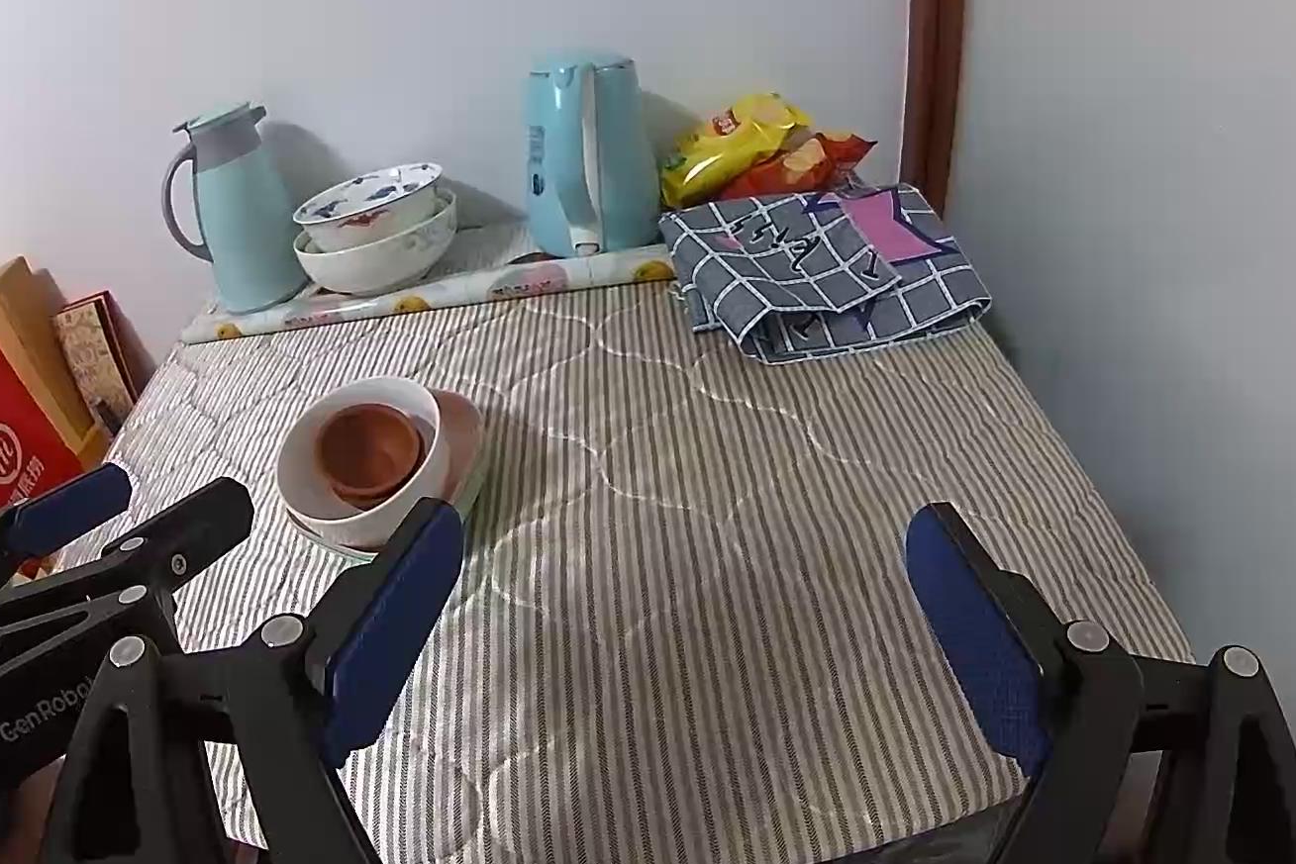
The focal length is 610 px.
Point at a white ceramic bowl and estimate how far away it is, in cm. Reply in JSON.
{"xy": [389, 262], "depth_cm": 55.7}
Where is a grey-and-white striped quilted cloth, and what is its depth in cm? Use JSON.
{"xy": [681, 669], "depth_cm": 29.9}
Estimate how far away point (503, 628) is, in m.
0.32
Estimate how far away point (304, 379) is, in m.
0.51
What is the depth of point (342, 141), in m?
0.65
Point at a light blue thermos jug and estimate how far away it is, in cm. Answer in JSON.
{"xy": [576, 142], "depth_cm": 50.9}
